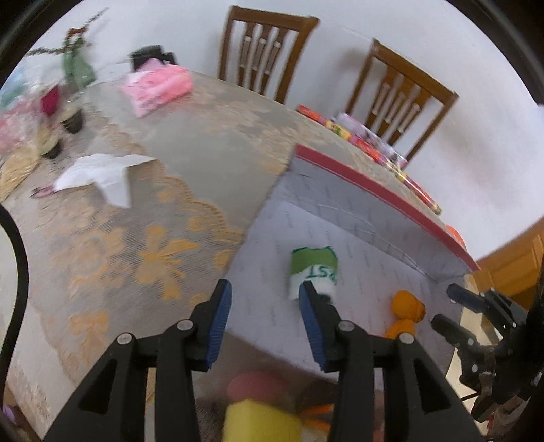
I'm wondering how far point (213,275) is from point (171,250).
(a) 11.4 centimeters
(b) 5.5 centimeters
b
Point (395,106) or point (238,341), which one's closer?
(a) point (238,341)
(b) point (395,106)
a
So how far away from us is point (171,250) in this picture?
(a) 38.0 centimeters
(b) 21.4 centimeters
b
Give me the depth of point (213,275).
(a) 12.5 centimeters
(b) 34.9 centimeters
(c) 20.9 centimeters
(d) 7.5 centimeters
c
